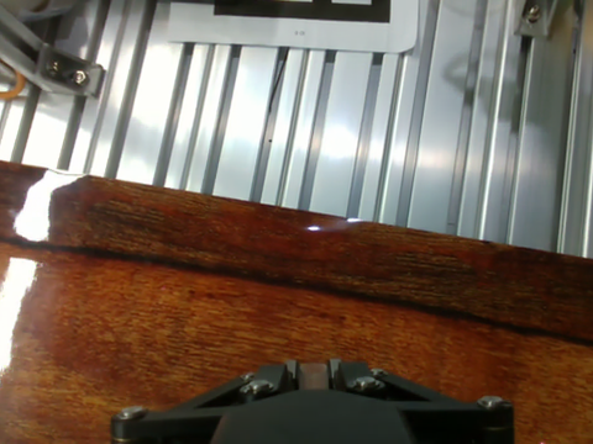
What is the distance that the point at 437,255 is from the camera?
1.422 feet

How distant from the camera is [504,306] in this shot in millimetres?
423

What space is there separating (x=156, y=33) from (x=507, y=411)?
0.448 metres

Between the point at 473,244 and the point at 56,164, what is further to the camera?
the point at 56,164

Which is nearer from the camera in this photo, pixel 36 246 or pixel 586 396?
pixel 586 396

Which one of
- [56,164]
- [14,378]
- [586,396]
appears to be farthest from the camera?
[56,164]

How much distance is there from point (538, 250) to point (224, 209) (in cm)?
25.0

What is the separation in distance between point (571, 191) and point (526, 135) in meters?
0.057

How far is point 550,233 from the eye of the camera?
0.432m

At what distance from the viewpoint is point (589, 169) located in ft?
1.438

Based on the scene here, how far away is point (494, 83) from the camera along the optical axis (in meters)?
0.456

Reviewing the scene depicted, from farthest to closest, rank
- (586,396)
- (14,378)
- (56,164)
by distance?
(56,164), (14,378), (586,396)

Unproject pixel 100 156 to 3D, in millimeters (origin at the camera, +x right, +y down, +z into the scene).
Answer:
(-161, -54, 469)

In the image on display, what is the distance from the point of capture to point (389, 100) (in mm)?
460

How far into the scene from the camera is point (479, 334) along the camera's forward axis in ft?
1.380

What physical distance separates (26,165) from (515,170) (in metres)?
0.398

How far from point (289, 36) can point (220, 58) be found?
0.202ft

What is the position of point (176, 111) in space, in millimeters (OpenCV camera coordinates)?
(-101, -92, 472)

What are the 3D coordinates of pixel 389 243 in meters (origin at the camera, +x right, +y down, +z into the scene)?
(0.074, 0.017, 0.438)

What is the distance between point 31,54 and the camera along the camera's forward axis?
441mm

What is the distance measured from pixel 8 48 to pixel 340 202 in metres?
0.268

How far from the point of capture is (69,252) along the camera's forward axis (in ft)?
1.493
